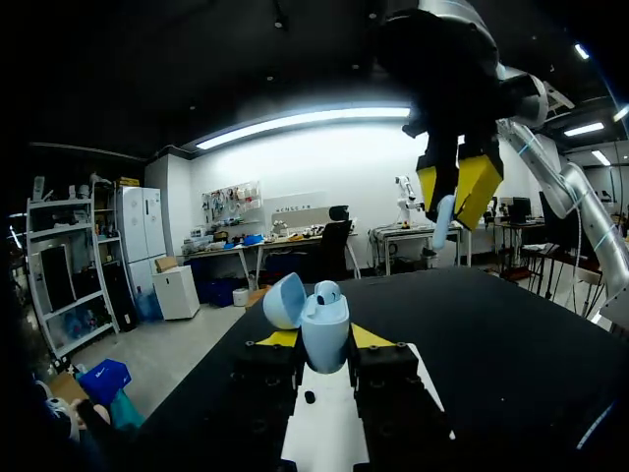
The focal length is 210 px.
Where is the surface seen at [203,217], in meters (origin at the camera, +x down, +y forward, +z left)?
(-0.528, 3.190, 2.222)

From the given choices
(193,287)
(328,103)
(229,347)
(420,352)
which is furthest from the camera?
(328,103)

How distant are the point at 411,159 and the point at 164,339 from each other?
4064 millimetres

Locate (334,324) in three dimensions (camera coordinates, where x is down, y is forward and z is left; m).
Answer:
(0.034, 0.087, -0.003)

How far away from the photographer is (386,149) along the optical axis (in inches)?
113.73

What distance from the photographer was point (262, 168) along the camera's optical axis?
3.041 metres

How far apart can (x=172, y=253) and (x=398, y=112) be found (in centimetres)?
410.6

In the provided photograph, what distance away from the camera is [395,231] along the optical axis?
7.238 ft

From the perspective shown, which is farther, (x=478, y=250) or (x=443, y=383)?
(x=478, y=250)

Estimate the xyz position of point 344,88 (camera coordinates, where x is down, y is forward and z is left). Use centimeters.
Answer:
(-230.1, 236.4, -22.6)

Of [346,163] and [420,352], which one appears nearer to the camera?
[420,352]

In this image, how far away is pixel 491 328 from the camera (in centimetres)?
24.9

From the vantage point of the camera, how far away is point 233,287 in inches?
102.49

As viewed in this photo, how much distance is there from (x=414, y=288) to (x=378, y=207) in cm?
264.0

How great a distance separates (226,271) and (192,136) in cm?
241.8

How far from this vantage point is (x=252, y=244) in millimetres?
2687

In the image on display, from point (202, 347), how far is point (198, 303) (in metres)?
1.052

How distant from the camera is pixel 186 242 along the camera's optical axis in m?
2.662

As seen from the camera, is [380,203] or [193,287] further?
[380,203]

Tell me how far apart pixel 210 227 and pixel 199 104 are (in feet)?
7.306

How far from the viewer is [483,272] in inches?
20.07

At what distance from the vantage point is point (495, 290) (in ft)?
1.240

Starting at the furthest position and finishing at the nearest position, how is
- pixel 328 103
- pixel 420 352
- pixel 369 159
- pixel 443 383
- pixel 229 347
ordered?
pixel 369 159 > pixel 328 103 > pixel 229 347 > pixel 420 352 > pixel 443 383
